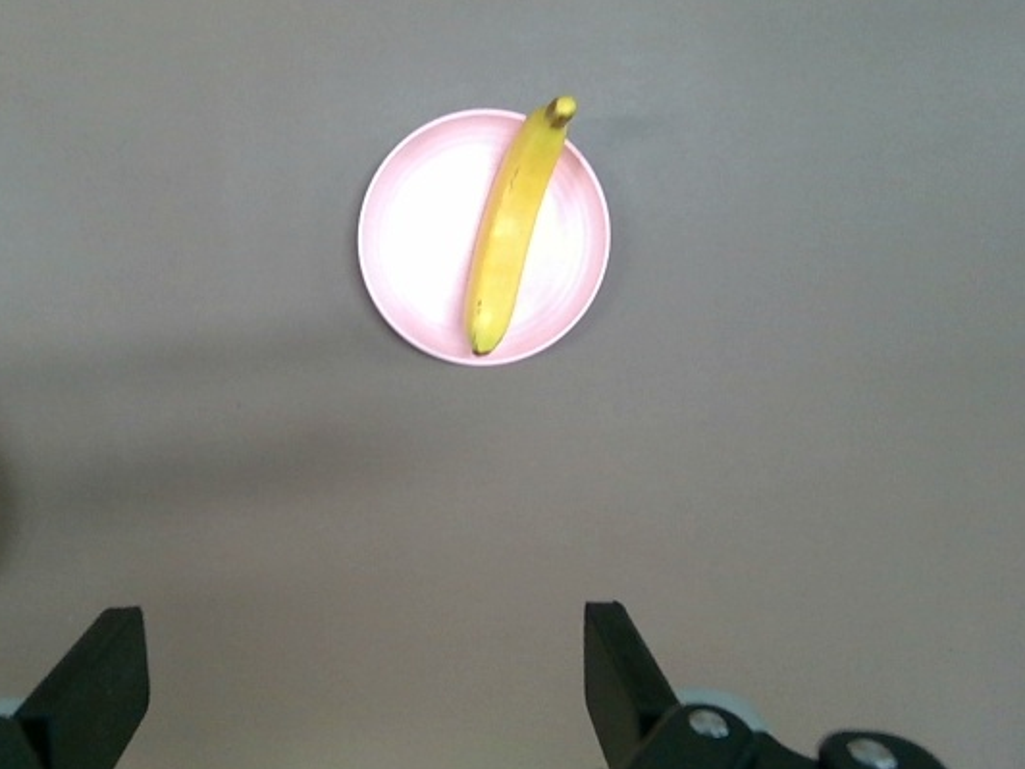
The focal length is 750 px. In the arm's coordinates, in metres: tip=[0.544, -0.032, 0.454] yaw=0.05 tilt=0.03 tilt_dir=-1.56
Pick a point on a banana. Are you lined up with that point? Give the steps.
Banana: pixel (515, 228)
Spot straight below the gripper: (397, 339)
Offset right in the image ≈ 0.090 m
Offset up in the image ≈ 0.089 m
Image right, in the arm's axes = (cos(yaw), sin(yaw)) = (cos(0.05), sin(0.05)) = (0.999, 0.050)
Image up, in the arm's axes = (-sin(yaw), cos(yaw)) = (-0.050, 0.999)
Move = offset right * image right + offset up * image up = 0.090 * (0.999, 0.050) + 0.089 * (-0.050, 0.999) = (0.085, 0.093) m
Goal = tip + move = (0.544, -0.032) + (0.085, 0.093) = (0.629, 0.061) m
Length of the move = sqrt(0.085^2 + 0.093^2) = 0.126 m
Lined up (within 0.02 m)? 0.126 >= 0.02, so no
